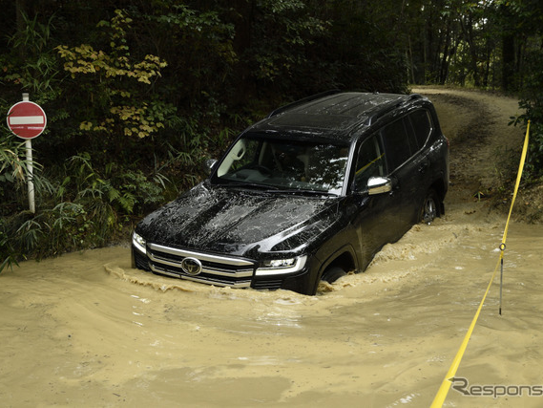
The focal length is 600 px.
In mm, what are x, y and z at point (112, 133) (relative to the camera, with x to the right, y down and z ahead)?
(-2490, -1103, 9362)

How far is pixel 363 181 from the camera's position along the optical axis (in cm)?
621

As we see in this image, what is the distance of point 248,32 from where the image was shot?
480 inches

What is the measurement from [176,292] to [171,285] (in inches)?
3.5

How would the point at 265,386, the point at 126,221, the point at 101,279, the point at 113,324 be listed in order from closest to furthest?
the point at 265,386 < the point at 113,324 < the point at 101,279 < the point at 126,221

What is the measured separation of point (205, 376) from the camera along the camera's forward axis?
3.99 metres

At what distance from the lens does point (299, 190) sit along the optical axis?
5.93 metres

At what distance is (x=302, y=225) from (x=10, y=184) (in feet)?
14.8

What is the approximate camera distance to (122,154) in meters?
9.63

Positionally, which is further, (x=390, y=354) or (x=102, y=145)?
(x=102, y=145)

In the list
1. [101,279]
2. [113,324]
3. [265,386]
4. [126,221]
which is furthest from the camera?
[126,221]

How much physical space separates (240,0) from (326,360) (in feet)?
29.6

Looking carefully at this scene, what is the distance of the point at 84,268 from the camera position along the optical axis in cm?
703

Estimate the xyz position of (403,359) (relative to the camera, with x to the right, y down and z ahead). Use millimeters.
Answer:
(898, 1061, 4113)

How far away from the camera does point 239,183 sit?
6.21m

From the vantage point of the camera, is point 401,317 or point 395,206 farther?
point 395,206

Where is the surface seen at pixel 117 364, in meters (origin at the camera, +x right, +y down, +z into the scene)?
(-1.07, 1.11, 4.16)

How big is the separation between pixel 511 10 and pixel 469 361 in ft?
24.5

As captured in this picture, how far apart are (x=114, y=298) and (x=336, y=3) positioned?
12.0 metres

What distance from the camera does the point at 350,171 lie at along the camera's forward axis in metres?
6.04

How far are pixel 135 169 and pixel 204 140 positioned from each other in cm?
168

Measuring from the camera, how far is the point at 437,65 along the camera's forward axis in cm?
4076

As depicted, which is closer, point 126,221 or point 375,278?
point 375,278
